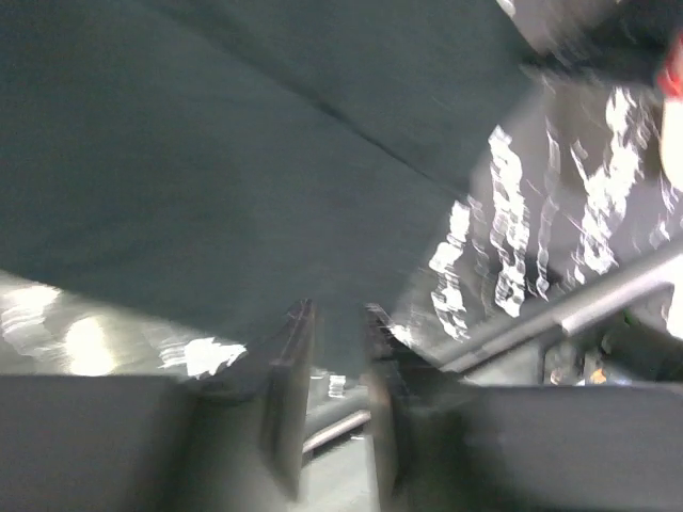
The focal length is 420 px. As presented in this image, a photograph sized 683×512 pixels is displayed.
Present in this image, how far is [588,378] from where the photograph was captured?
0.438 metres

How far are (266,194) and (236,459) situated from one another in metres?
0.183

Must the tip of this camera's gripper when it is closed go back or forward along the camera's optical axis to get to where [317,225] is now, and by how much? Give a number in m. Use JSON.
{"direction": "forward", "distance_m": 0.094}

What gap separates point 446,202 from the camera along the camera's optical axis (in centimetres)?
28.2

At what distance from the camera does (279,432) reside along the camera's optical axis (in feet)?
0.219

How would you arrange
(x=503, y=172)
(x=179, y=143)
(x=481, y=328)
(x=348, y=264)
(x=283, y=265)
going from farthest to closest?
1. (x=481, y=328)
2. (x=503, y=172)
3. (x=348, y=264)
4. (x=283, y=265)
5. (x=179, y=143)

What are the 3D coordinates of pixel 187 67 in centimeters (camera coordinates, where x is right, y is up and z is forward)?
(-7.1, 8.8, 18.8)

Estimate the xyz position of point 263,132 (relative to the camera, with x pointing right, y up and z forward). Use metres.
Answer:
(-0.041, 0.065, 0.213)

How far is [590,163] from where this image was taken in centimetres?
33.8

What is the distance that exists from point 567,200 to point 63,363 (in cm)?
36.4

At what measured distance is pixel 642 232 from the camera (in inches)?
16.03

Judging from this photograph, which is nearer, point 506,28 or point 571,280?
point 506,28

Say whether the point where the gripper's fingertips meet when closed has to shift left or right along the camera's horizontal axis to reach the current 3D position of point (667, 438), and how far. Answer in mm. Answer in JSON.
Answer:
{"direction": "right", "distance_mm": 27}

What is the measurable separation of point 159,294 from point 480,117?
22.4cm

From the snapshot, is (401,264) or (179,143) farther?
(401,264)

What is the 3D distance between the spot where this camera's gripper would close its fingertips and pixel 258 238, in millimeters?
97

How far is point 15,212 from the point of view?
0.577 ft

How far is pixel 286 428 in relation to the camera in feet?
0.246

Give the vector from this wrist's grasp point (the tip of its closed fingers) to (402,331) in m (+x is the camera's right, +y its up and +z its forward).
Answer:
(0.045, -0.032, 0.153)

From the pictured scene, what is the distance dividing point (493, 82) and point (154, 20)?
20.1 cm

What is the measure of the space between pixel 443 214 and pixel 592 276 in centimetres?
20.6

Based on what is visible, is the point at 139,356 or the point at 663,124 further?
the point at 663,124

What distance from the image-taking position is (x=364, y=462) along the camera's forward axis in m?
0.327

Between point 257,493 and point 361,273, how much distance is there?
20.8cm

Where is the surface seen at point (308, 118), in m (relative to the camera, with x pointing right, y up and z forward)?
(-0.018, 0.075, 0.221)

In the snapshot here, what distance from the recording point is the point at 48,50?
0.539ft

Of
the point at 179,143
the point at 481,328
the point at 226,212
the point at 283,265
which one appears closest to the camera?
the point at 179,143
